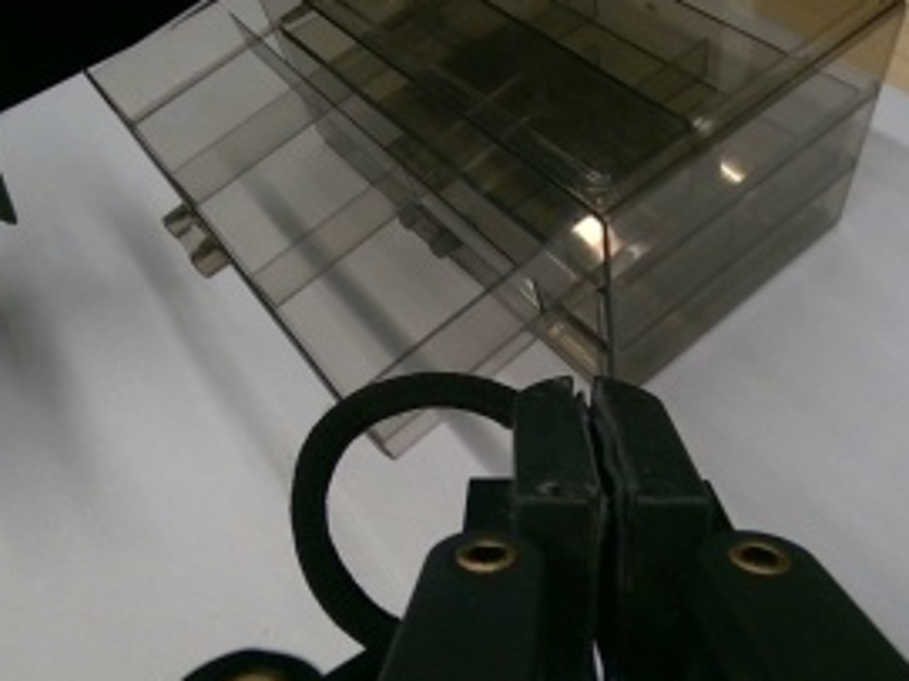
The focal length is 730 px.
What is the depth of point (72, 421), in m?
0.334
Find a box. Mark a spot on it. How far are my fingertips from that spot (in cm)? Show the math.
Where the fingertips would meet: pixel (563, 424), depth ≈ 11.2 cm
Box: pixel (488, 166), depth ≈ 24.3 cm
Ahead = object depth - fingertip depth = 24.3 - 11.2 = 13.1 cm
Right of the fingertips ≈ -1.5 cm
Down from the fingertips ≈ -7.9 cm
Total distance = √(ahead² + right² + down²) = √(13.1² + (-1.5)² + (-7.9)²) = 15.4 cm
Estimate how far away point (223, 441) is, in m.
0.313
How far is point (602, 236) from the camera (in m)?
0.210
